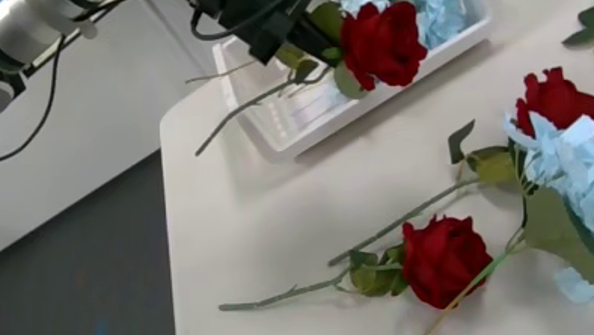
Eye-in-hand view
For this image, determine the depth of the red rose at x=440, y=263. Answer in metres. -> about 0.497 meters
How wide does the red rose at x=440, y=263 measure in metres? -> about 0.078 meters
What is the depth value of the green stem at x=453, y=189 in metres? -> about 0.617 meters
